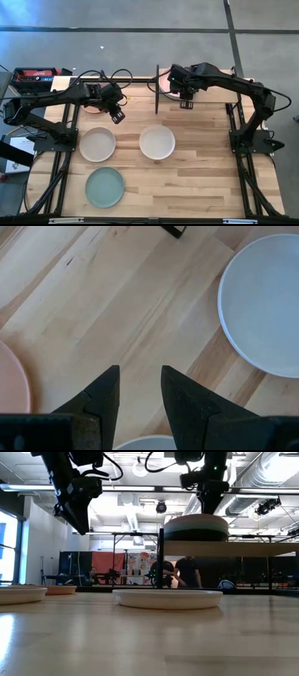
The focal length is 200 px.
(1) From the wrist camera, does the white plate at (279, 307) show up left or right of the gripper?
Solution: right
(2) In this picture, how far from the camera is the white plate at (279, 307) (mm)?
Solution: 275 millimetres
